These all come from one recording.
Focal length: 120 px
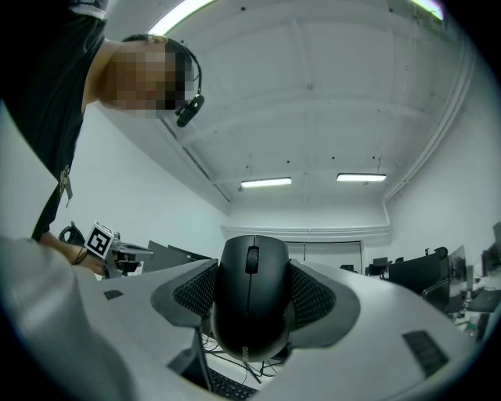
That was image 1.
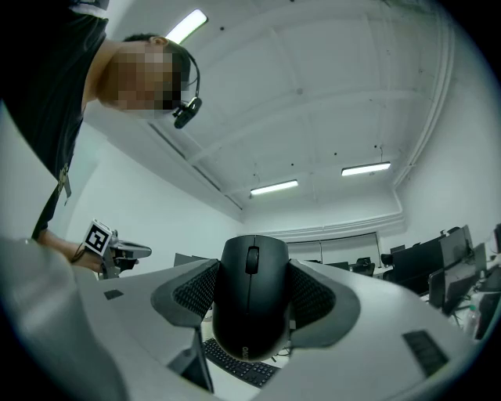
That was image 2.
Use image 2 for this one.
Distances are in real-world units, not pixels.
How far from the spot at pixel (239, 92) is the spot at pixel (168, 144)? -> 2.08 m.
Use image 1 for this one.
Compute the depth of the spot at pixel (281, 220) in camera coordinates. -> 3.68 m.
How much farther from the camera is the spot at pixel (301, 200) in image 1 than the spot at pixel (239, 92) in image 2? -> 2.09 m.
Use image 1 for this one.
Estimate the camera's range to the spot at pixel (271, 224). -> 3.73 m.
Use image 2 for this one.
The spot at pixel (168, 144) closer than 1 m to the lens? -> Nope.
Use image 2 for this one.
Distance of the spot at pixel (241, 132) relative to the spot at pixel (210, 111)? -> 0.76 m.
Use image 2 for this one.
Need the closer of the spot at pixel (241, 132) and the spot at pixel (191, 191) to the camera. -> The spot at pixel (241, 132).
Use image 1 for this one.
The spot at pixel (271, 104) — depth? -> 1.70 m.
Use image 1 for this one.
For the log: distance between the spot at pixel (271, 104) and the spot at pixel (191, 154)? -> 2.37 m.
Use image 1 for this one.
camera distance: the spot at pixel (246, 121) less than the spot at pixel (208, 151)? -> Yep.
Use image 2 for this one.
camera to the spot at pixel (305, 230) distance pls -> 3.18 m.
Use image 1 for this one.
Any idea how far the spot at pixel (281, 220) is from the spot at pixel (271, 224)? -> 0.34 m.
